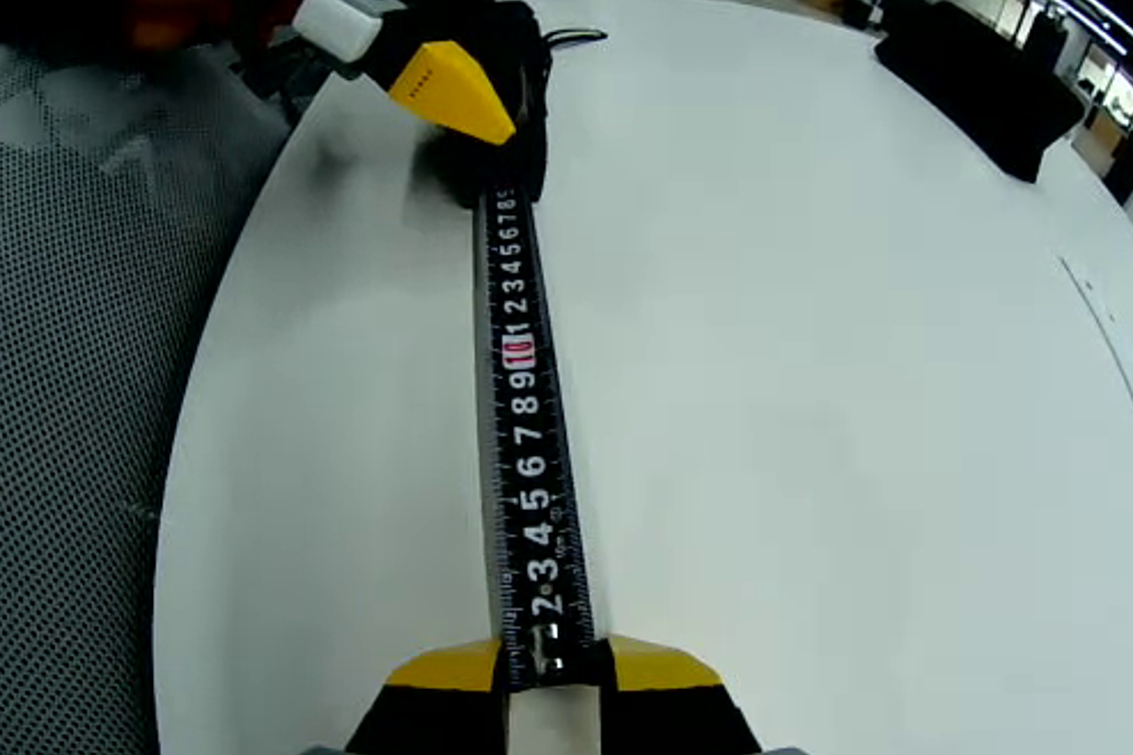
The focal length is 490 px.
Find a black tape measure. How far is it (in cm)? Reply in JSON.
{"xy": [537, 570], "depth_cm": 12.5}
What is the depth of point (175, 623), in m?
0.127
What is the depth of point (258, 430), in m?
0.161
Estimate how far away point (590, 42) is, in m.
0.310
